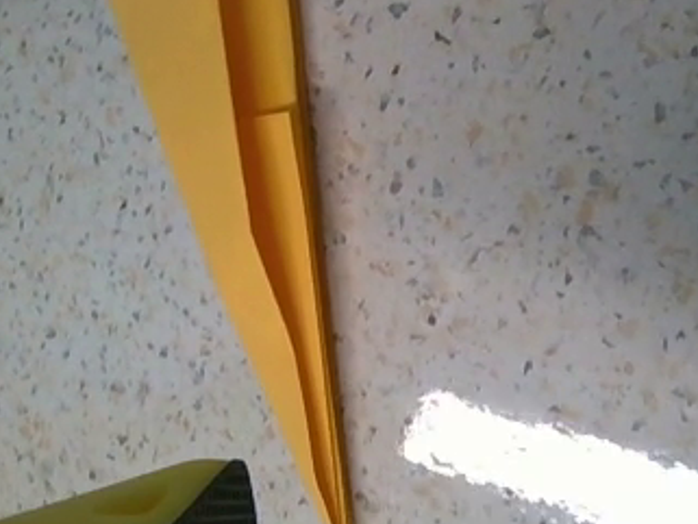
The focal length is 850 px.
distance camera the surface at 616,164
approximately 14.1 centimetres
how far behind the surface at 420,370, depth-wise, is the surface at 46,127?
approximately 6.7 centimetres
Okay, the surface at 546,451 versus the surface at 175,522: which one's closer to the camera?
the surface at 175,522
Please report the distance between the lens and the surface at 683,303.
approximately 13.7 centimetres
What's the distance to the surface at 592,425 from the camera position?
approximately 15.0 centimetres
